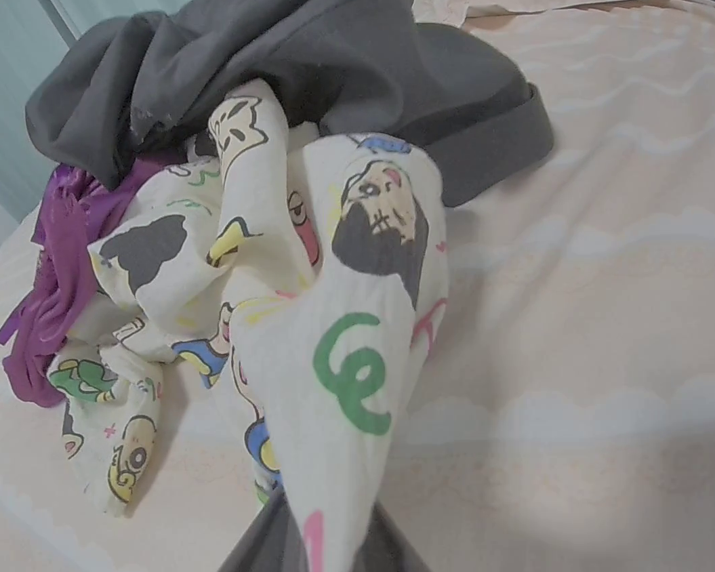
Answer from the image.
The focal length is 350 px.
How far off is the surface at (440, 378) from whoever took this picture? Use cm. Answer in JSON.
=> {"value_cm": 11.6}
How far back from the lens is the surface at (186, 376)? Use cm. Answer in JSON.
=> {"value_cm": 15.6}
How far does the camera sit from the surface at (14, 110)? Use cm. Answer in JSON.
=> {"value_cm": 125.4}
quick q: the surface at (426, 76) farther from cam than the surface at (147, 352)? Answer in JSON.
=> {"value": false}
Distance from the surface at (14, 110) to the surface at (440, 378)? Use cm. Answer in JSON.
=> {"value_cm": 242.1}
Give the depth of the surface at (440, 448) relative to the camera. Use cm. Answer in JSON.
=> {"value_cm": 10.1}
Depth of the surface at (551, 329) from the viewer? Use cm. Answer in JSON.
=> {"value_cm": 11.6}
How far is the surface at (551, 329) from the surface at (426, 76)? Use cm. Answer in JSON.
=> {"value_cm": 10.2}
